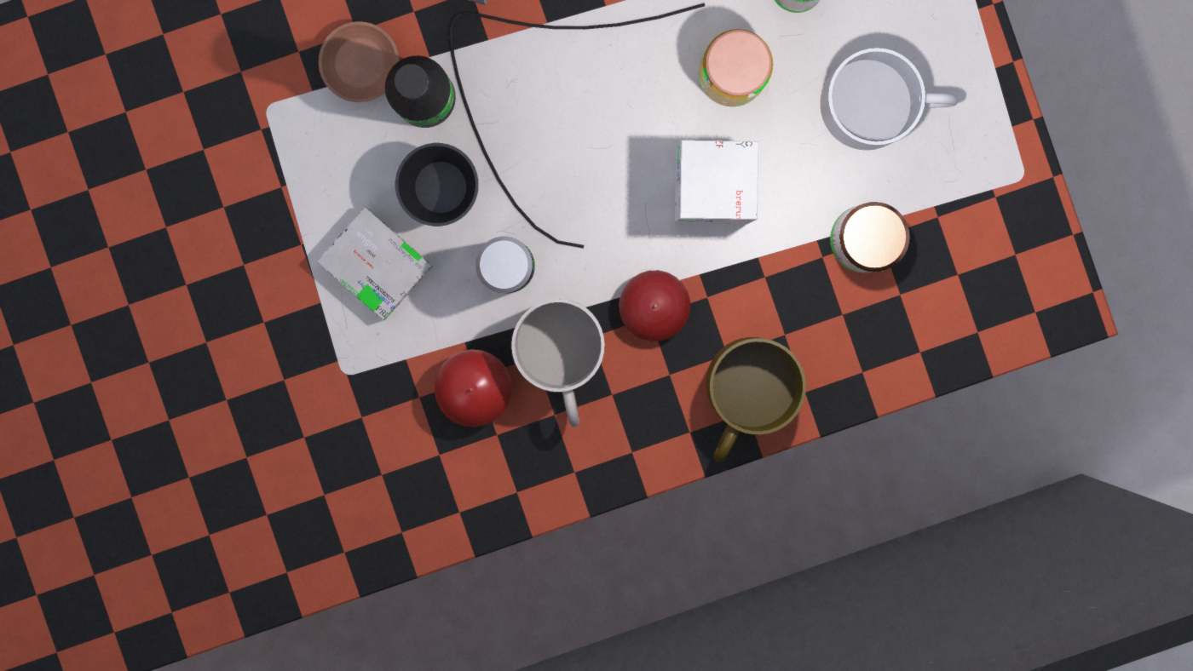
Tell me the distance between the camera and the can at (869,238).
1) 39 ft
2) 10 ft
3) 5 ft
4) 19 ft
2)

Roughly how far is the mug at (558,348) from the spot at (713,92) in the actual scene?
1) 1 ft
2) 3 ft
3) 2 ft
1)

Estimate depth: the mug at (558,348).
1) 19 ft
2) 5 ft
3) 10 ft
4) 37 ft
3)

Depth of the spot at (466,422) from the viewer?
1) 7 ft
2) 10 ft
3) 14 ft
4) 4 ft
2)

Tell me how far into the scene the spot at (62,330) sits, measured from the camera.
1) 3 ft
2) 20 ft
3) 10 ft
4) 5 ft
3)

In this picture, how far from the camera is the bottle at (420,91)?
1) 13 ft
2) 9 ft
2)

